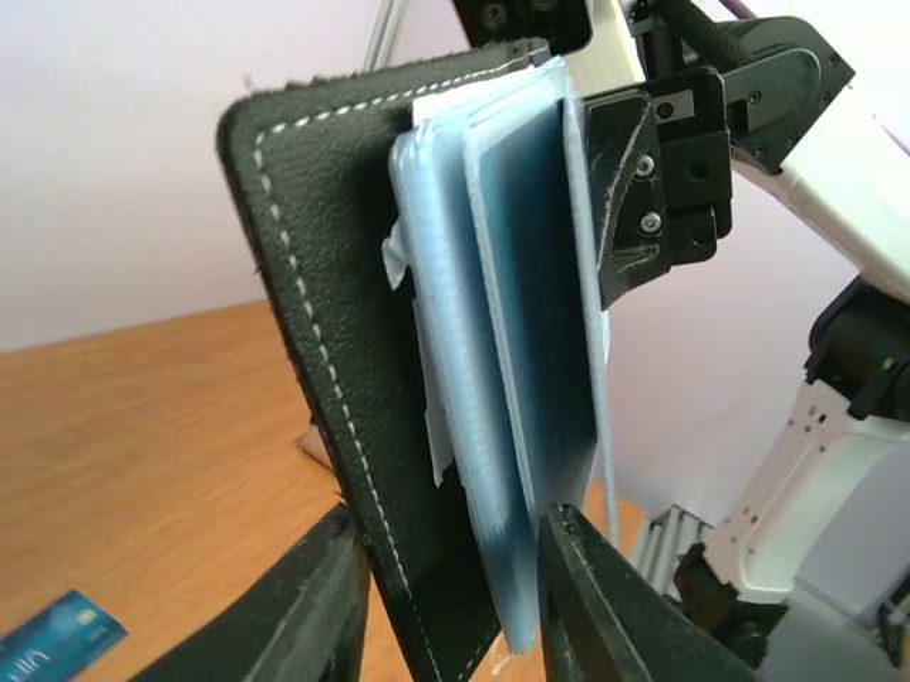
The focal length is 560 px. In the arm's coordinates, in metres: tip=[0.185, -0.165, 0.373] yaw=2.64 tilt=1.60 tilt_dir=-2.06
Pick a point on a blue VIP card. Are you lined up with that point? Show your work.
Blue VIP card: pixel (51, 647)
Where the gripper would land if it went straight down: (454, 533)
Gap right in the picture ≈ -0.171 m
Gap up in the picture ≈ 0.189 m (measured in the arm's xy plane; from this camera angle, the point appears below the landing spot)
Picture right, in the arm's axes = (cos(yaw), sin(yaw)) = (cos(2.64), sin(2.64)) = (-0.877, 0.481)
Picture up, in the arm's axes = (-sin(yaw), cos(yaw)) = (-0.481, -0.877)
Move = gap right × picture right + gap up × picture up = -0.171 × (-0.877, 0.481) + 0.189 × (-0.481, -0.877) = (0.059, -0.248) m
Goal = tip + move = (0.185, -0.165) + (0.059, -0.248) = (0.244, -0.413) m
Length of the move = √(0.059² + (-0.248)²) = 0.255 m
Lined up (within 0.02 m)? 0.255 ≥ 0.02, so no
